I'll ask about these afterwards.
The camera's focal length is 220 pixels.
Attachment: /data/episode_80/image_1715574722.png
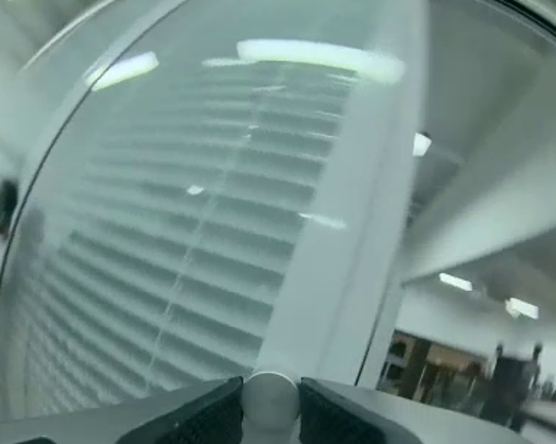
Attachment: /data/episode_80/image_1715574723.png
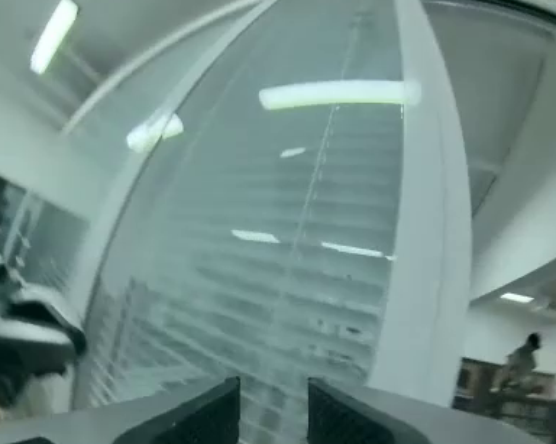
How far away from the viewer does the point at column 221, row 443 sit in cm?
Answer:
6.0 cm
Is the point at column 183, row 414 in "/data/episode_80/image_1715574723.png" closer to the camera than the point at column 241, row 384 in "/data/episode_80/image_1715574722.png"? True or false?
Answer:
True
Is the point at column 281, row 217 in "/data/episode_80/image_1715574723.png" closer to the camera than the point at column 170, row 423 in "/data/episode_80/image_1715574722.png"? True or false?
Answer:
False
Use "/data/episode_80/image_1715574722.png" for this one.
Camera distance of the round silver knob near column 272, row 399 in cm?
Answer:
9.0 cm
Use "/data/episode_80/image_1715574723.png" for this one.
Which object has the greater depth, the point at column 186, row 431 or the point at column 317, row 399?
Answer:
The point at column 317, row 399
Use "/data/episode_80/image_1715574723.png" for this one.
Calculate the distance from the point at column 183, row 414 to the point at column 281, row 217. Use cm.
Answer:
19.8 cm
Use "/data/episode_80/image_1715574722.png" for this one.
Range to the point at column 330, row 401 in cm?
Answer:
6.9 cm
